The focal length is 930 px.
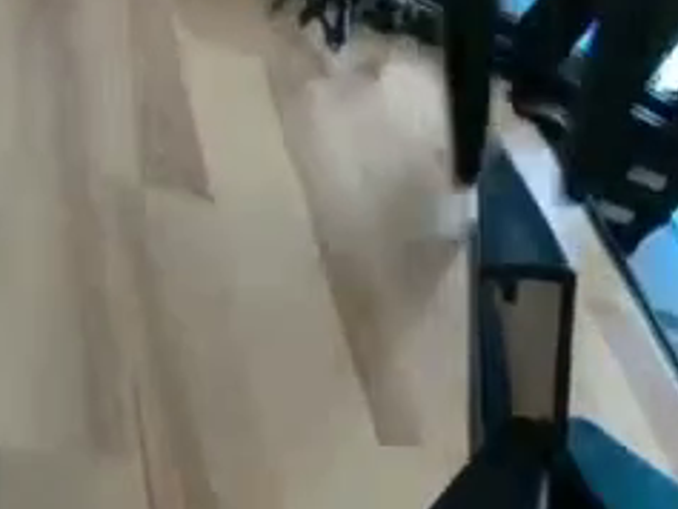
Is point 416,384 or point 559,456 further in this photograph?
point 416,384

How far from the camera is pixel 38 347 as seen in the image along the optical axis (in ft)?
0.897

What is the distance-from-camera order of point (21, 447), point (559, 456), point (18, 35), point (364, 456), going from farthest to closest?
point (18, 35) → point (364, 456) → point (21, 447) → point (559, 456)

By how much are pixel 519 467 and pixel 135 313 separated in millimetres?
230

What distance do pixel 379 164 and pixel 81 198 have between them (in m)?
0.166

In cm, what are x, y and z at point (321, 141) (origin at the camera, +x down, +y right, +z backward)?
(-5.2, -0.6, -43.8)

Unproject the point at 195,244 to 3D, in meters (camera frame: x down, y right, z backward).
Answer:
(-0.003, -0.049, -0.340)

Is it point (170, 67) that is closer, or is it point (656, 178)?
point (170, 67)

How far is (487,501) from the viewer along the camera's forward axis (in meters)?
0.079

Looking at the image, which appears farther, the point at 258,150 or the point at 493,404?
the point at 258,150

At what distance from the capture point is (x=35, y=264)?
29.5cm

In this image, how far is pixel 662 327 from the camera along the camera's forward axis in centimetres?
49.9

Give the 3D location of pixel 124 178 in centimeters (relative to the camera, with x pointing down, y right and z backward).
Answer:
(-2.6, -7.4, -34.5)

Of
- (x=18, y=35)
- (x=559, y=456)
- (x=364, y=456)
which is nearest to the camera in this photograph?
(x=559, y=456)

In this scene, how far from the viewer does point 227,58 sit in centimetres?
44.2

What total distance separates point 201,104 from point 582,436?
33.2cm

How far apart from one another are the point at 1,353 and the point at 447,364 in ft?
0.560

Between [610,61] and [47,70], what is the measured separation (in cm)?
25.0

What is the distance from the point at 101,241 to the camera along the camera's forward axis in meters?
0.316

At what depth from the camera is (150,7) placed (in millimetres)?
438

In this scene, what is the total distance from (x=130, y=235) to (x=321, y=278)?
7.6 cm

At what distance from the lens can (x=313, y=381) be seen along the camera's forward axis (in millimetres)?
322

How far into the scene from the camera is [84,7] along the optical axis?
1.342 feet
